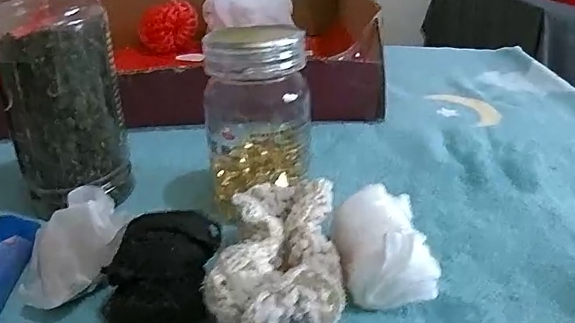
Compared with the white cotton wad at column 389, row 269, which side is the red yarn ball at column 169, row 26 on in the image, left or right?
left
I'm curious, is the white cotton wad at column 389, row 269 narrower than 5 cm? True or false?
true
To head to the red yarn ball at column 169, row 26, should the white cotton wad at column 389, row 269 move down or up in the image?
up
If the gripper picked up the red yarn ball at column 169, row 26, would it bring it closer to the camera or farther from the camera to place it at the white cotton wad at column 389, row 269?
closer
